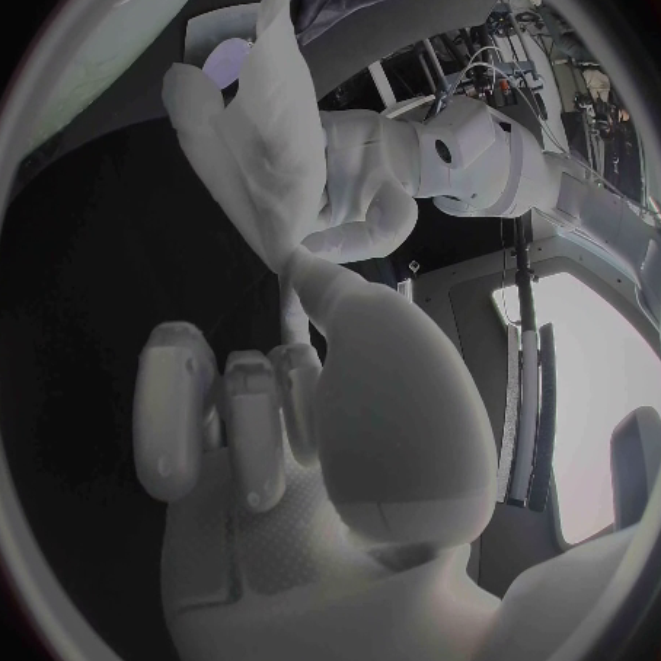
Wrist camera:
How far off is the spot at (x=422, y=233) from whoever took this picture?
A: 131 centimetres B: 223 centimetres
B

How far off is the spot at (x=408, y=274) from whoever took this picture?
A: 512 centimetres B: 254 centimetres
B

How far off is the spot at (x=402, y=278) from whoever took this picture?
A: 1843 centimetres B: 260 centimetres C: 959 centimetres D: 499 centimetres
B

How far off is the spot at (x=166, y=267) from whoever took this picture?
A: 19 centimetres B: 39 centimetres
B

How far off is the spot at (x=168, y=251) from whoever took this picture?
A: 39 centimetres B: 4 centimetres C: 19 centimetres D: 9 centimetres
A

